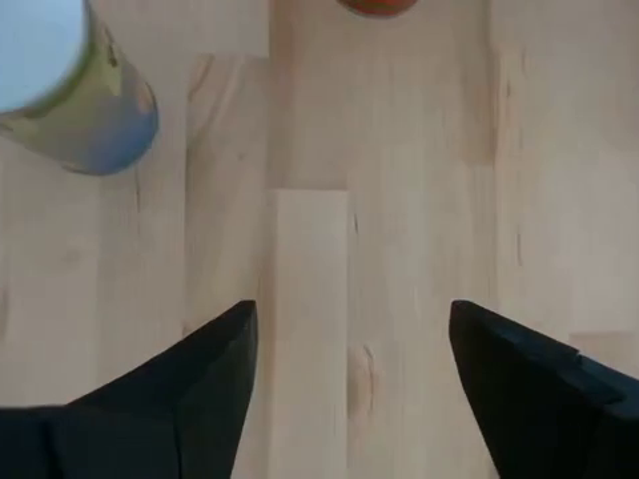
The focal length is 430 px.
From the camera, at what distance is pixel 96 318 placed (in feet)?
0.77

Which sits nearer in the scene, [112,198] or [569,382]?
[569,382]

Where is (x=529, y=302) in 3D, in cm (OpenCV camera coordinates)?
(12.8, 3.9, 26.2)

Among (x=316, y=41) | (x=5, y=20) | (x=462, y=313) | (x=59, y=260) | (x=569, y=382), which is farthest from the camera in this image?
(x=316, y=41)

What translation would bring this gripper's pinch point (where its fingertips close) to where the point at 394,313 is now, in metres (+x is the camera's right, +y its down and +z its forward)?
(0.033, 0.024, 0.144)

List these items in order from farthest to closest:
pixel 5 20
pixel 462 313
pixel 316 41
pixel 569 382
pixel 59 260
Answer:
pixel 316 41
pixel 59 260
pixel 5 20
pixel 462 313
pixel 569 382

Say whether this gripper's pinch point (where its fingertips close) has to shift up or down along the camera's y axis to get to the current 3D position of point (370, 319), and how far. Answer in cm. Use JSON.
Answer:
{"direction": "down", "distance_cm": 2.7}

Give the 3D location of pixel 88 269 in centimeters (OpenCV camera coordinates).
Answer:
(-12.6, 1.6, 23.6)

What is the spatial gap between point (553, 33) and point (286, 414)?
0.29 meters

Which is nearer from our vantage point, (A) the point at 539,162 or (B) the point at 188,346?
(B) the point at 188,346

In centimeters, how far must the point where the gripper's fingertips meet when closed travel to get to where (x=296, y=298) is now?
14.1

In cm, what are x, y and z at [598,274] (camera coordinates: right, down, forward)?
(17.4, 2.2, 26.8)

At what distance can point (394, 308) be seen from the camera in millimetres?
253

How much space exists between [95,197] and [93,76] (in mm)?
92

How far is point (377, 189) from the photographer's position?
25.6 cm

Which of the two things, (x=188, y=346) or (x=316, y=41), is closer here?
(x=188, y=346)

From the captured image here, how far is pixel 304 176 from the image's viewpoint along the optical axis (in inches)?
9.93

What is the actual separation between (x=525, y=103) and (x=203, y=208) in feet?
0.68

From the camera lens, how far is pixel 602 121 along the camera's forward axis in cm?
27.5

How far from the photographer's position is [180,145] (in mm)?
246

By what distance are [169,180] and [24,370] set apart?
5.03 inches

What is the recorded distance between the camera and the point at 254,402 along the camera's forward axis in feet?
0.79

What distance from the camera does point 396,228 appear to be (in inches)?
10.08

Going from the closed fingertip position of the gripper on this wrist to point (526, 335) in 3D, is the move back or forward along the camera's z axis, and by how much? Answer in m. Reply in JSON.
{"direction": "back", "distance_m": 0.025}

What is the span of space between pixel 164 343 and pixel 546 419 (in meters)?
0.21

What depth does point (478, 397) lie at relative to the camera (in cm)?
9.0

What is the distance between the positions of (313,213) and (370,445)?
137 millimetres
